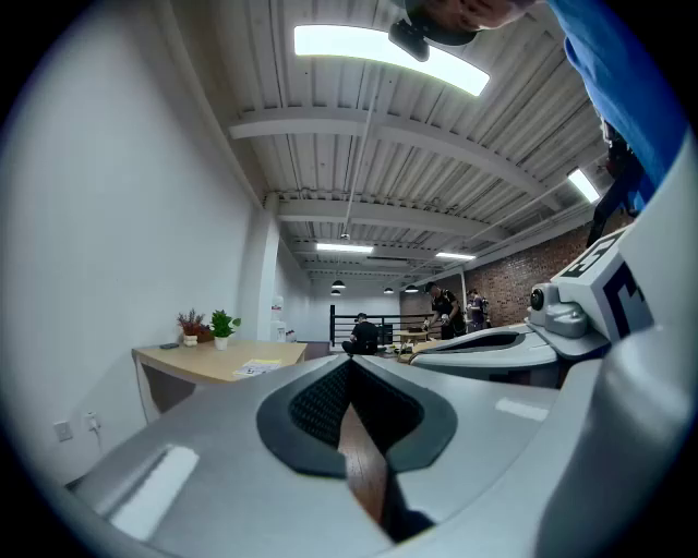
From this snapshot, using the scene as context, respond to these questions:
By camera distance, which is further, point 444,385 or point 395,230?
point 395,230

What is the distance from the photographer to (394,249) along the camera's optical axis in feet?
15.609

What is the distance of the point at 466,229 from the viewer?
9.632 feet

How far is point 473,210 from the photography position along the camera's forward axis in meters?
2.751

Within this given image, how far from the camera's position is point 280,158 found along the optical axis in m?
1.870

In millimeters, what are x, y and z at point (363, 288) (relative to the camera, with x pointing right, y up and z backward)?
(597, -489, -5695)

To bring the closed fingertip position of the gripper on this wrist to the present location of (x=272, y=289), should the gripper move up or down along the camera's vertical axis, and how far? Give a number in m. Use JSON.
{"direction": "down", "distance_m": 0.197}

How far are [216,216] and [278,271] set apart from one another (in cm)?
240.9

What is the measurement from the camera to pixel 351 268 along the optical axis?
539.1 centimetres

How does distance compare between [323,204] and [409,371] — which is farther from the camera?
[323,204]

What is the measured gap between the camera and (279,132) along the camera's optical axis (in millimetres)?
1212

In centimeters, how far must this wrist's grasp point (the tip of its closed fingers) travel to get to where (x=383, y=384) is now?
3.9

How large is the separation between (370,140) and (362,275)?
4.487 metres

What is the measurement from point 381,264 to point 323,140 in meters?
3.974

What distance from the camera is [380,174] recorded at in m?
2.207

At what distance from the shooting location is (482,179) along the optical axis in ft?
6.358

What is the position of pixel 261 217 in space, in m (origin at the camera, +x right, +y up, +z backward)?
(-1.347, 0.901, -2.339)

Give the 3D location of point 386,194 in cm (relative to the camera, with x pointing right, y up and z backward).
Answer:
(69.0, 138.4, -262.6)

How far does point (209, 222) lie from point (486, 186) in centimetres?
391.4

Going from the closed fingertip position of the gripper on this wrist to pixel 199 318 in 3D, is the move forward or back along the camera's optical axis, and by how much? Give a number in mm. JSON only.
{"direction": "forward", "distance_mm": 868}

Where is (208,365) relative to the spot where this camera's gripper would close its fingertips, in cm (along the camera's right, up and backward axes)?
(-73.0, -42.7, -53.1)

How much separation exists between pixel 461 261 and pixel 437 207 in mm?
3023

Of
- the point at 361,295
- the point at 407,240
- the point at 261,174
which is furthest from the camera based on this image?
the point at 361,295

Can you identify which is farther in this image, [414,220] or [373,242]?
[373,242]

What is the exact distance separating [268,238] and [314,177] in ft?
3.843

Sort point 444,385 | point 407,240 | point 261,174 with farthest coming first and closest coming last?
point 407,240 → point 261,174 → point 444,385

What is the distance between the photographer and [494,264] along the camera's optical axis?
12.280ft
